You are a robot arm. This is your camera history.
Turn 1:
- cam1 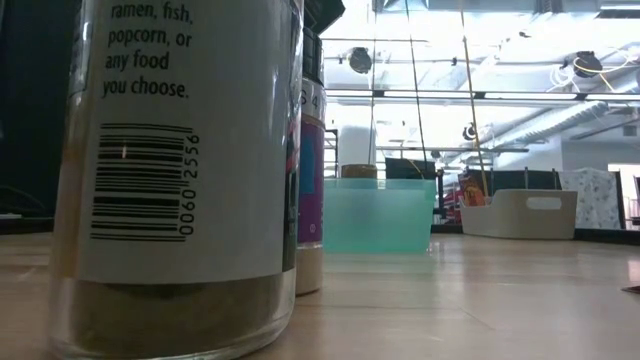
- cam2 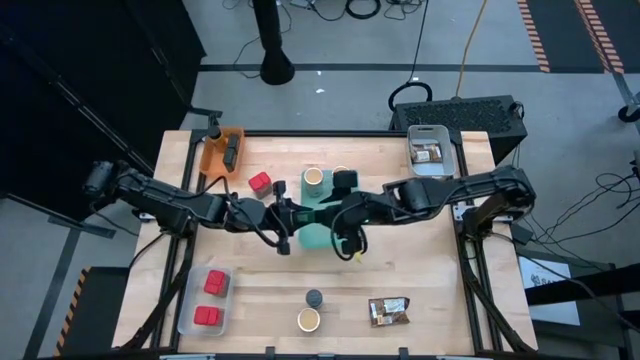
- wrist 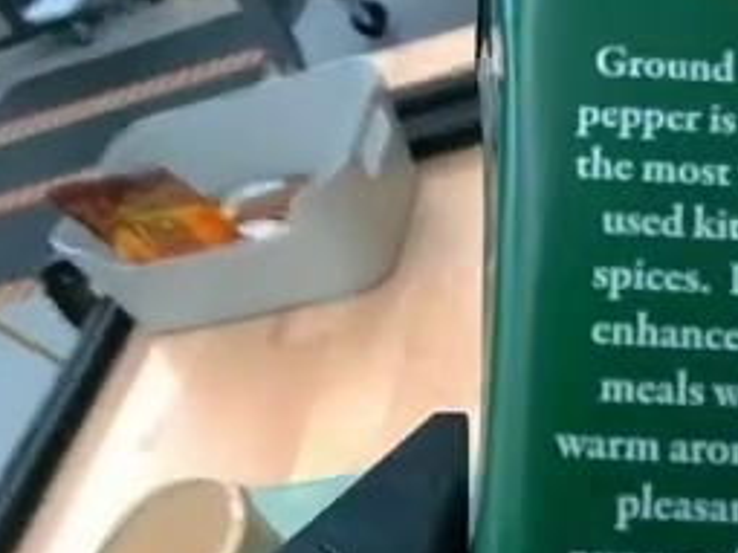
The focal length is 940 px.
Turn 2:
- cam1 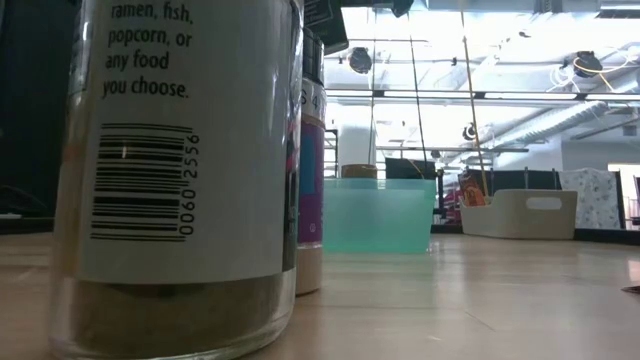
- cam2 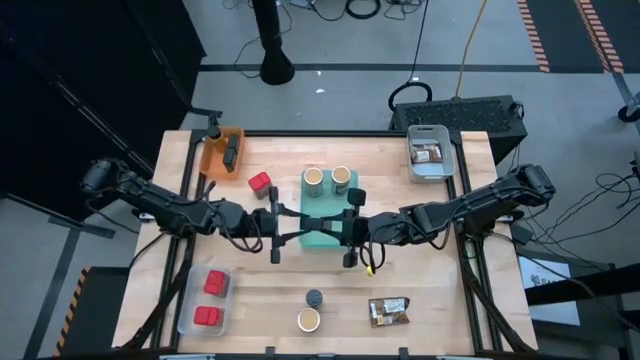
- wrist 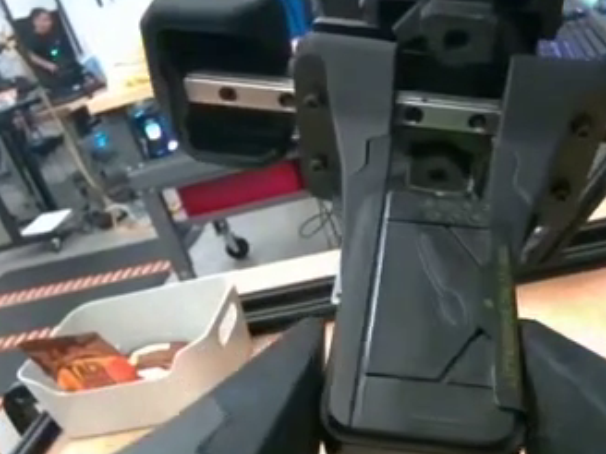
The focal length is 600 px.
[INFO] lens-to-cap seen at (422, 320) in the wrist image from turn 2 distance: 9.5 cm
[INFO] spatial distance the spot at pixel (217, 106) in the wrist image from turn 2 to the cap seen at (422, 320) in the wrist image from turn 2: 13.9 cm
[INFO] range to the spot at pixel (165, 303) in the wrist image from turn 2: 67.4 cm
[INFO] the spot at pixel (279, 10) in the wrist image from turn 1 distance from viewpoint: 241.9 cm
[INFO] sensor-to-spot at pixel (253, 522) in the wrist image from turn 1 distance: 29.7 cm
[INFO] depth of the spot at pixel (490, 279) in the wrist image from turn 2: 10.0 cm
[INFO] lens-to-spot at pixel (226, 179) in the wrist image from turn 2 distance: 239.0 cm
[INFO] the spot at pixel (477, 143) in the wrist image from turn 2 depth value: 18.9 cm
